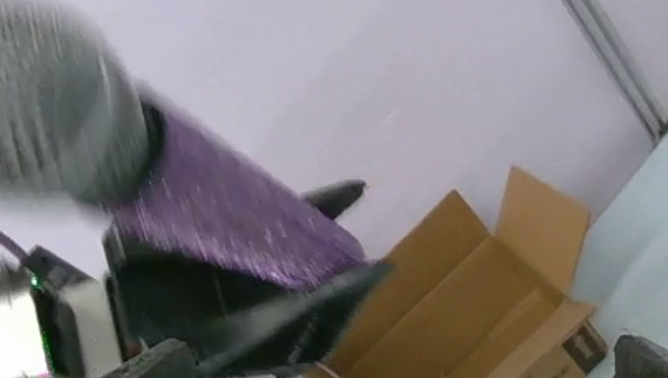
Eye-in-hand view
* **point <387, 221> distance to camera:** 987 millimeters
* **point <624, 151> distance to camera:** 1120 millimeters
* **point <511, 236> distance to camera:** 931 millimeters
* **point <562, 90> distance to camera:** 1059 millimeters
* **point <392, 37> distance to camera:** 949 millimeters
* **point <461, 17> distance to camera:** 981 millimeters
